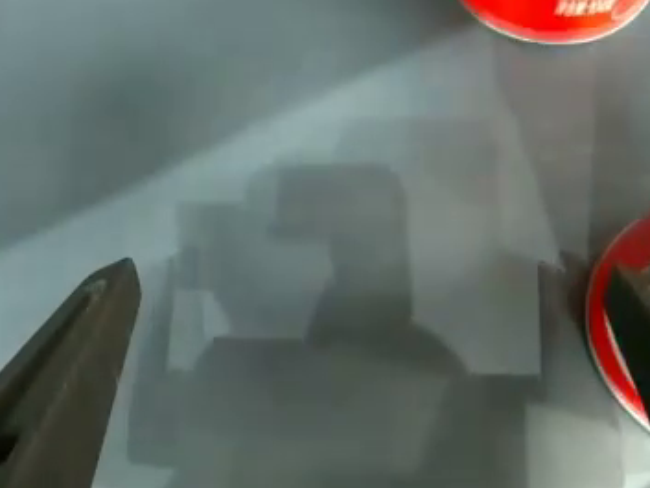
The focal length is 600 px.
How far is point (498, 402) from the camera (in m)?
0.157
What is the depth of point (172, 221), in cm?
17.7
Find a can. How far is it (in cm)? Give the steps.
Position in the image: (555, 6)
Edges: (466, 6), (643, 6)
Size in pixels = 643 - 466 = 177 px
Actual size ≈ 5.3 cm
Distance from the camera = focal length * actual size / size in pixels = 600 * 5.3 / 177 = 18.0 cm
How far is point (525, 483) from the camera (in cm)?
15.0
